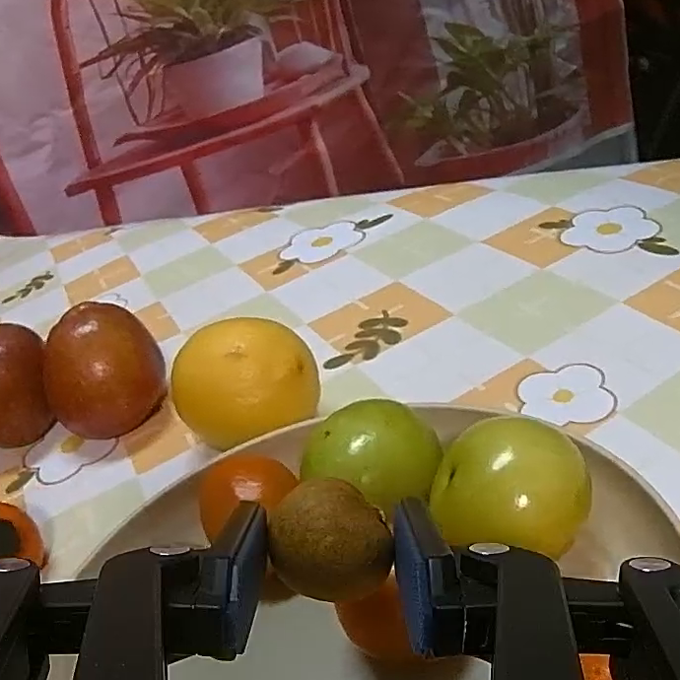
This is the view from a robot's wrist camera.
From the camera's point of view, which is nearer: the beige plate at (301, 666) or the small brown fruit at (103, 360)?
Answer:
The beige plate is closest.
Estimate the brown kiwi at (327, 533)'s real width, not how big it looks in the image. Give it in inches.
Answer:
About 1.0 in across.
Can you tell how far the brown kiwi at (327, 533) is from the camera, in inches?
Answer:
Roughly 5.3 in from the viewpoint.
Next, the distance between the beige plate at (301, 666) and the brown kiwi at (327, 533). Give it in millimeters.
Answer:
Around 93 mm.
